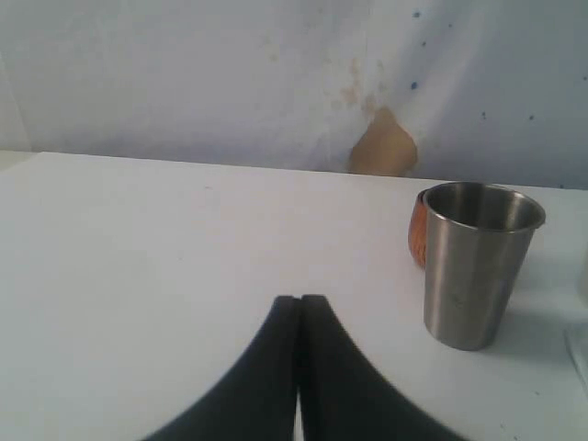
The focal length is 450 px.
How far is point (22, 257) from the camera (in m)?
0.474
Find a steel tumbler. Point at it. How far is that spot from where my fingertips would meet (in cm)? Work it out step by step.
Where the fingertips would meet: at (298, 320), depth: about 12.0 cm
Steel tumbler: at (478, 266), depth: about 32.5 cm
Ahead = object depth - fingertip depth = 32.5 - 12.0 = 20.5 cm
Right of the fingertips: about 13.1 cm
Down from the fingertips: about 1.6 cm
Total distance = sqrt(ahead^2 + right^2 + down^2) = sqrt(20.5^2 + 13.1^2 + 1.6^2) = 24.4 cm
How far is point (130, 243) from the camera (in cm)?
50.5
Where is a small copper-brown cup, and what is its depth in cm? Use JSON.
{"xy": [418, 234], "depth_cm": 44.3}
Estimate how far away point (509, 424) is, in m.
0.310
